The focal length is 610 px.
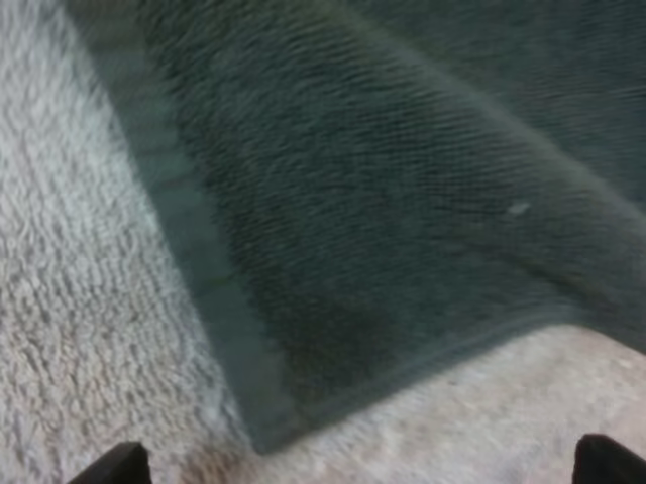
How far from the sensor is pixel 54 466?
11.9 cm

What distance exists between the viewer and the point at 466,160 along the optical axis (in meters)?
0.130

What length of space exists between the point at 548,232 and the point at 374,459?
0.070 meters

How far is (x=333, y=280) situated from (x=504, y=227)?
4.4 centimetres

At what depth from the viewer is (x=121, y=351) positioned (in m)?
0.124

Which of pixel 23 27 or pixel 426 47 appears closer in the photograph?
pixel 23 27

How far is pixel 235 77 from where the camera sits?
5.16 inches

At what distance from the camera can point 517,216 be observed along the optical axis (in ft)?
0.452

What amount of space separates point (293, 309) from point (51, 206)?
0.159 ft

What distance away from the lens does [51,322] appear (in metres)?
0.117

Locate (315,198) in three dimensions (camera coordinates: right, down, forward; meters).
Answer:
(-0.004, -0.012, 0.137)

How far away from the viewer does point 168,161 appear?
0.125 m

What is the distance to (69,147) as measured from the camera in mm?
115

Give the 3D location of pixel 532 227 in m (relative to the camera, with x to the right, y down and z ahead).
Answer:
(0.045, -0.006, 0.140)

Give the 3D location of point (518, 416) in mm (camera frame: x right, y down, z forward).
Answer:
(53, 48, 180)

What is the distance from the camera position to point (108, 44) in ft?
0.383

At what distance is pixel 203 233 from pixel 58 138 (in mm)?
33

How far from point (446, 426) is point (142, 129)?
0.350 feet
